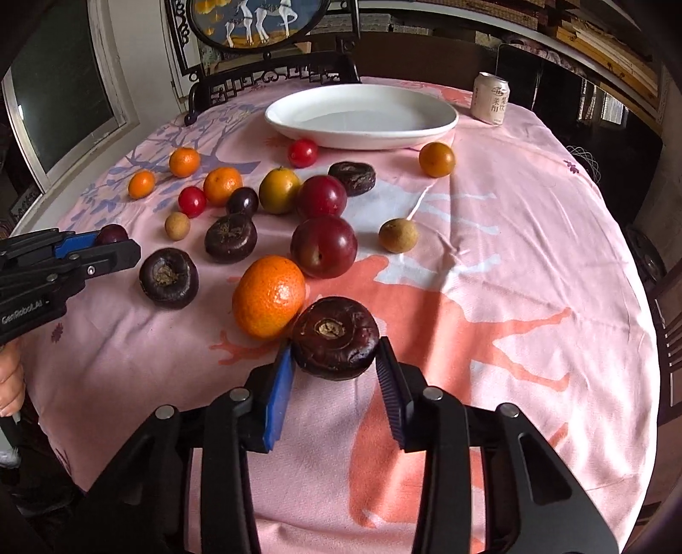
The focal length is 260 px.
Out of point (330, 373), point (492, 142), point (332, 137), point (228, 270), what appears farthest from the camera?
point (492, 142)

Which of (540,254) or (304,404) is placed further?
(540,254)

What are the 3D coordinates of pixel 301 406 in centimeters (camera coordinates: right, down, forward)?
(-1.8, 6.6, 12.2)

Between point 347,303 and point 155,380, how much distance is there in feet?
0.435

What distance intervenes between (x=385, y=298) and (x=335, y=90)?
15.49 inches

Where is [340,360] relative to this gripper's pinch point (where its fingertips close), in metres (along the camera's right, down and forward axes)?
(0.000, -0.003, -0.024)

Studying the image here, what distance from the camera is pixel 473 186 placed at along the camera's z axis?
0.728 ft

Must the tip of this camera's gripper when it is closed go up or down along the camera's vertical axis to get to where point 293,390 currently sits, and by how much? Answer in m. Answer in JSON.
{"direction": "down", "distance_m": 0.022}

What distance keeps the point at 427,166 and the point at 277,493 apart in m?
0.275

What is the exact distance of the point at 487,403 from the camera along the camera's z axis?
0.112m

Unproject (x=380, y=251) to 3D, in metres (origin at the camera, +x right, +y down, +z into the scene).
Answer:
(0.030, -0.019, 0.181)

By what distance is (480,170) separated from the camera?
0.240 meters

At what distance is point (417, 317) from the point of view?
0.148 metres

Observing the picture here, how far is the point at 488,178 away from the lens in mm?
230

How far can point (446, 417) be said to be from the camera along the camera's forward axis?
6.2 cm

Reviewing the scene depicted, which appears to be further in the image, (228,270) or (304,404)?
(228,270)

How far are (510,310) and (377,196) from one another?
14.2cm

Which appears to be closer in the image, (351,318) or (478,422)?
(478,422)

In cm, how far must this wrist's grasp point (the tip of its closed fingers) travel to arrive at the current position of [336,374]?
2.3

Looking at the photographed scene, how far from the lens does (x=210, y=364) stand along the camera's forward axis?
0.137 m

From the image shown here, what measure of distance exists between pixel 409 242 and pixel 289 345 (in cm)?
10.2

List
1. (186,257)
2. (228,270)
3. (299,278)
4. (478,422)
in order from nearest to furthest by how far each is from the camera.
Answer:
(478,422), (299,278), (186,257), (228,270)

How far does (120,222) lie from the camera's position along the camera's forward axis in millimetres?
235

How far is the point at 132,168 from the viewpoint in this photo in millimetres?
349

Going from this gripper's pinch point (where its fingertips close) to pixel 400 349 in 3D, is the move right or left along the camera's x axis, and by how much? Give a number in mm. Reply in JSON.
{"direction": "right", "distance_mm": 33}

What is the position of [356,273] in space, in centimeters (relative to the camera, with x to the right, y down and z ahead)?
(1.3, -0.3, 17.1)

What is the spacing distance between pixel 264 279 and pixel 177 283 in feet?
0.255
